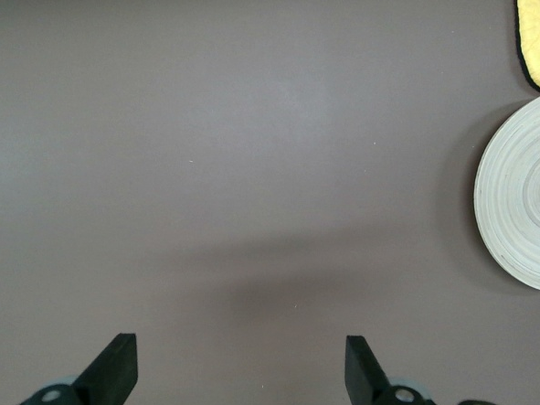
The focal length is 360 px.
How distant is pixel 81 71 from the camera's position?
533mm

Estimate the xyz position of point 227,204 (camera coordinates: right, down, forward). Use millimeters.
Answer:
(-65, 3, 545)

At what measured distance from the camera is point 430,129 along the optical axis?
1.728ft

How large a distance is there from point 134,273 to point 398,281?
420 mm

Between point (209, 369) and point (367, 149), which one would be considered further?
point (209, 369)

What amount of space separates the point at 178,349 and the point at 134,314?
9.2 centimetres

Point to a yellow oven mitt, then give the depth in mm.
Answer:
(538,31), 496 mm

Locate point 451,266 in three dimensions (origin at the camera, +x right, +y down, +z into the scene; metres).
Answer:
(0.282, 0.099, 0.548)

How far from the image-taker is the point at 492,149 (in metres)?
0.51

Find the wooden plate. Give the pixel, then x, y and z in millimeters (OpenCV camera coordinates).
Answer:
(523, 206), at (376, 5, 527)

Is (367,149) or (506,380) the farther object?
(506,380)

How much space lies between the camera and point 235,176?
1.773 ft

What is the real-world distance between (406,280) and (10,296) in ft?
2.12

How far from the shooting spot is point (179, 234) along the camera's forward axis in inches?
21.82

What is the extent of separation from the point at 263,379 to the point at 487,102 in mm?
551

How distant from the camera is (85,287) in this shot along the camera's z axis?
1.873 ft

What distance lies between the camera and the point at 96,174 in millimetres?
549

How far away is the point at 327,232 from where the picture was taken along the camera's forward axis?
54.6 centimetres
